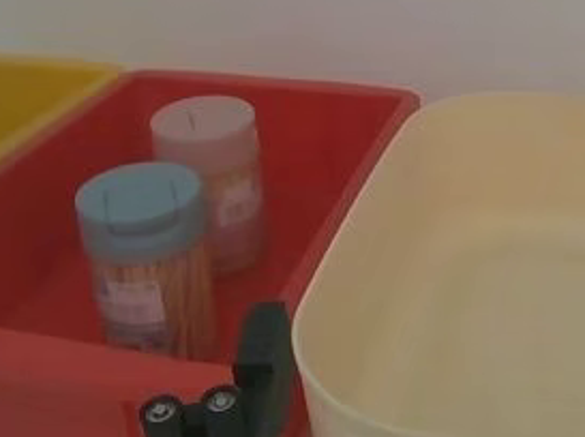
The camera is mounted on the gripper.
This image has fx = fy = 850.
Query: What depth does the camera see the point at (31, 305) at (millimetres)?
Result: Maybe 442 millimetres.
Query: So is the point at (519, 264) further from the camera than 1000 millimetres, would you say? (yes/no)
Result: no
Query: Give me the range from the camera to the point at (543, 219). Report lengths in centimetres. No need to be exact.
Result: Estimated at 46 centimetres.
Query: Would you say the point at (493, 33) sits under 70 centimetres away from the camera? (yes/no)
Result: yes
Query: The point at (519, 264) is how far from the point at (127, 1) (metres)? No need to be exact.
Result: Looks like 0.33 metres.
